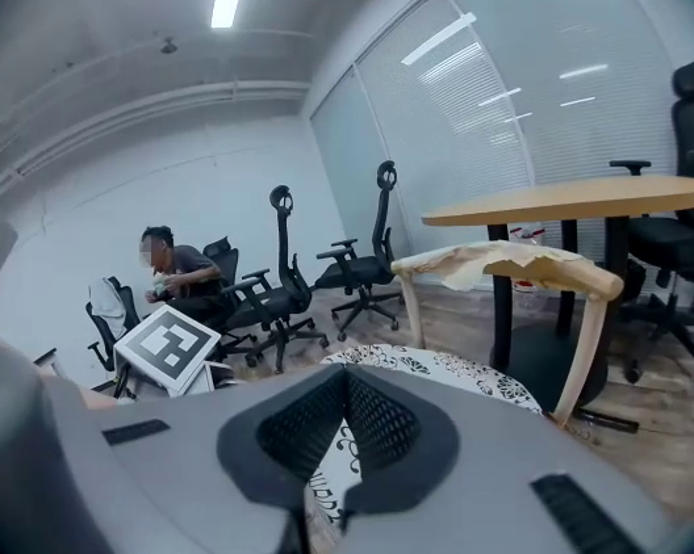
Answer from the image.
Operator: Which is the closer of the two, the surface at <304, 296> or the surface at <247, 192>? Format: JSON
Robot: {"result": "surface at <304, 296>"}
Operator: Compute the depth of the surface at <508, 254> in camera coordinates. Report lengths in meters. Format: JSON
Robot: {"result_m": 0.25}
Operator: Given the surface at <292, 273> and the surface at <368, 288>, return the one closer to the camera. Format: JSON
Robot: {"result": "surface at <292, 273>"}
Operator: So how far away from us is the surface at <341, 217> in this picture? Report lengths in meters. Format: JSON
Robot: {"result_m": 2.60}
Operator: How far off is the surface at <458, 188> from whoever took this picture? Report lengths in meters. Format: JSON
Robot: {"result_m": 1.26}
